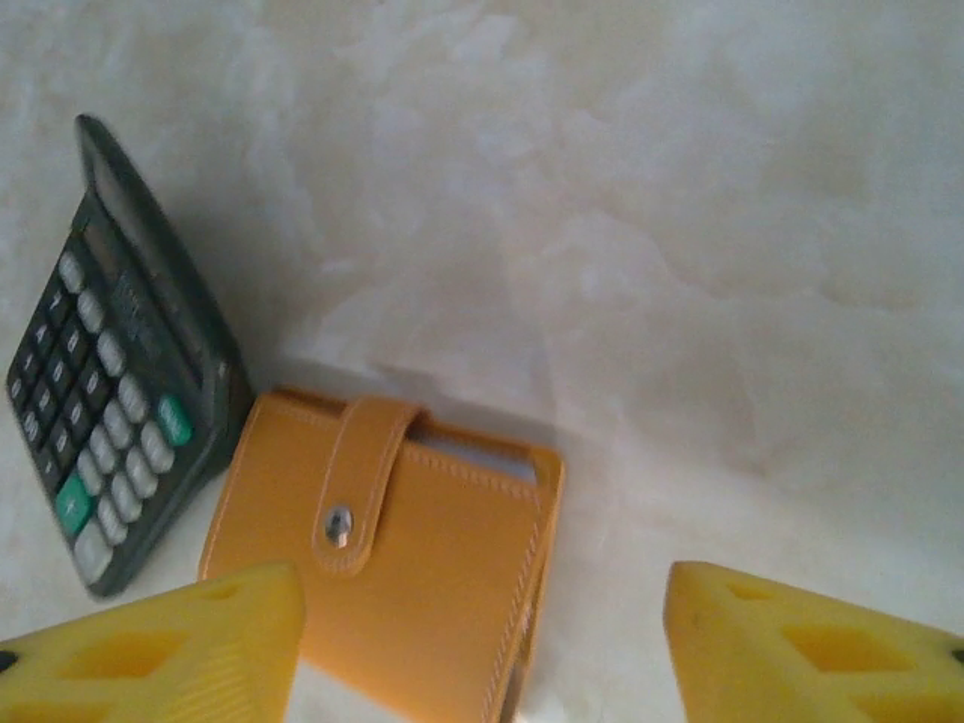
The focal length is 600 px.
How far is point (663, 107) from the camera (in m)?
0.15
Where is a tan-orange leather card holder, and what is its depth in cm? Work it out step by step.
Location: (419, 549)
Endpoints: (342, 678), (429, 417)
Size in pixels = √((429 − 342)² + (678 − 417)²) = 275 px
Actual size ≈ 7.3 cm
Distance = focal length × actual size / size in pixels = 600 × 7.3 / 275 = 15.9 cm
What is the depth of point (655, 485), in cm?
14.8
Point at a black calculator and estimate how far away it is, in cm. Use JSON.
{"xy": [128, 387], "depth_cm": 20.3}
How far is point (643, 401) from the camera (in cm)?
15.1
